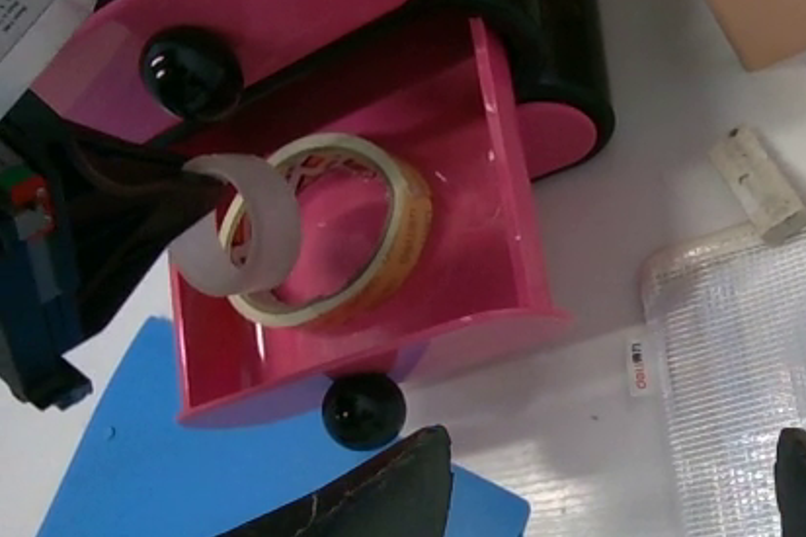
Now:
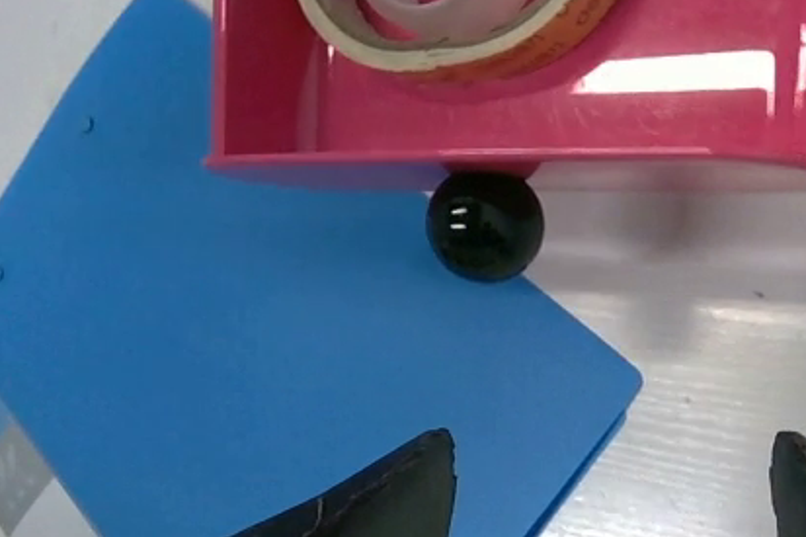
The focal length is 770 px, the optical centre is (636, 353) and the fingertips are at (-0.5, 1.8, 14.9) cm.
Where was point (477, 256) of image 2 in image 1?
[360, 433]
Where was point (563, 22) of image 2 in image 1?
[389, 264]
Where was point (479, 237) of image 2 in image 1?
[359, 419]
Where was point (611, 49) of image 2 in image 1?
[427, 275]
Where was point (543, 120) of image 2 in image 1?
[390, 328]
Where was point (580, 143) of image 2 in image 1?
[411, 334]
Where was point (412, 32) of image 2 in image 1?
[303, 299]
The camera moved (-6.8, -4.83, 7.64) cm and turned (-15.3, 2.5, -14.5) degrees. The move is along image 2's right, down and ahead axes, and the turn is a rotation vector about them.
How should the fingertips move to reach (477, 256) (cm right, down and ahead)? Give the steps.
In image 1: (360, 433)
Lens distortion: small
Without the rotation = (360, 433) rotated by (15.3, -2.5, 14.5) degrees = (330, 148)
Parallax in x = 330 − 477 = -147 px
Pixels from centre = 330 − 636 = -306 px
Depth = (focal length × move right − pixels from centre × move ahead) ÷ parallax = (770 × (-6.8) − (-306) × 7.64) ÷ (-147) = (-5236 − (-2337.84)) ÷ (-147) = -2898.16 ÷ (-147) = 19.7 cm
Right of the camera = (x − centre x) × depth ÷ focal length = (477 − 636) × 19.7 ÷ 770 = -4.1 cm
Down from the camera = (y − centre y) × depth ÷ focal length = (256 − 353) × 19.7 ÷ 770 = -2.5 cm
From the fingertips = (right, down, depth) − fingertips = (-4.1, -2.5, 19.7) − (-0.5, 1.8, 14.9) = (-3.6, -4.3, 4.8) cm
Between the fingers? no
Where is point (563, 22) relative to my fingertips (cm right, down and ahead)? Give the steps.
In image 1: (389, 264)
Lens distortion: small
Without the rotation = (389, 264) rotated by (15.3, -2.5, 14.5) degrees = (390, -29)
Parallax in x = 390 − 563 = -173 px
Pixels from centre = 390 − 636 = -246 px
Depth = (focal length × move right − pixels from centre × move ahead) ÷ parallax = (770 × (-6.8) − (-246) × 7.64) ÷ (-173) = (-5236 − (-1879.44)) ÷ (-173) = -3356.56 ÷ (-173) = 19.4 cm
Right of the camera = (x − centre x) × depth ÷ focal length = (563 − 636) × 19.4 ÷ 770 = -1.8 cm
Down from the camera = (y − centre y) × depth ÷ focal length = (22 − 353) × 19.4 ÷ 770 = -8.3 cm
From the fingertips = (right, down, depth) − fingertips = (-1.8, -8.3, 19.4) − (-0.5, 1.8, 14.9) = (-1.3, -10.1, 4.5) cm
Between the fingers? no
